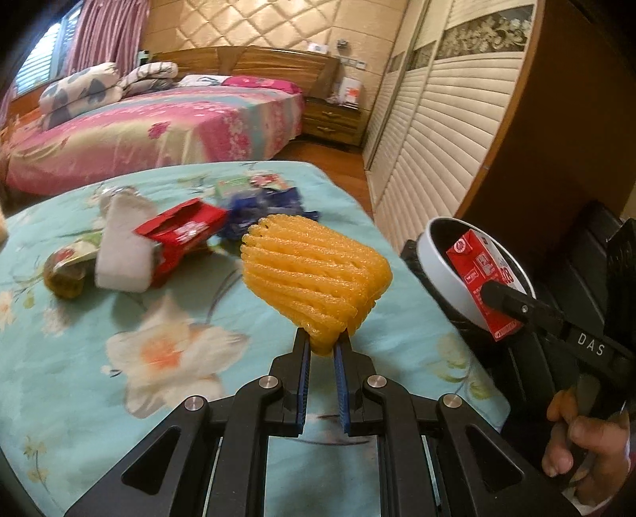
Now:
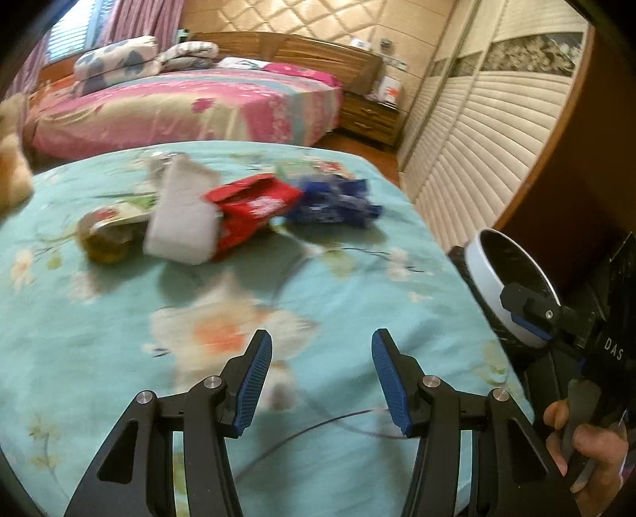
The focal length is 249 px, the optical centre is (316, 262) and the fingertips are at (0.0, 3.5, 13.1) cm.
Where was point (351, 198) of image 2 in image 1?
[281, 209]
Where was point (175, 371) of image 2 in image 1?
[127, 388]
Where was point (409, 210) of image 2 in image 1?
[354, 211]
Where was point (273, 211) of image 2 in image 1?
[196, 235]
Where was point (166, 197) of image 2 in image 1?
[108, 234]
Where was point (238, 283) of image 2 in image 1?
[175, 306]
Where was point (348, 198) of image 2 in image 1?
[277, 209]
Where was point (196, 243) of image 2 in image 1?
[134, 273]
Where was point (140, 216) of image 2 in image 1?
[90, 253]
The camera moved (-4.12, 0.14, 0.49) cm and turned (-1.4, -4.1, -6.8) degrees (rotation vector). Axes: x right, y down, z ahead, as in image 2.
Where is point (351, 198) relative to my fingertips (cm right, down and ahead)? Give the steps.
In image 1: (281, 209)
Lens distortion: small
With the camera's turn undone = (281, 209) rotated by (1.4, 4.1, 6.8) degrees = (306, 200)
Disparity in x = 306 − 351 = -45 px
Pixels from centre = 306 − 316 = -10 px
Depth = (focal length × move right − pixels from centre × move ahead) / disparity = (249 × (-4.12) − (-10) × 0.49) / (-45) = (-1025.88 − (-4.9)) / (-45) = -1020.98 / (-45) = 22.7 cm
Right of the camera ≈ 3.3 cm
Down from the camera ≈ -6.0 cm
From the fingertips = (right, down, depth) − fingertips = (3.3, -6.0, 22.7) − (0.0, 3.5, 13.1) = (3.3, -9.5, 9.6) cm
Would the fingertips close on that exact spot? no
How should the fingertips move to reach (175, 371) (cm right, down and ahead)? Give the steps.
In image 1: (127, 388)
Lens distortion: too large to triangulate
Estimated depth ≈ 11.3 cm
Right of the camera ≈ -7.9 cm
Down from the camera ≈ 6.1 cm
From the fingertips = (right, down, depth) − fingertips = (-7.9, 6.1, 11.3) − (0.0, 3.5, 13.1) = (-7.9, 2.6, -1.8) cm
Would the fingertips close on that exact spot? no
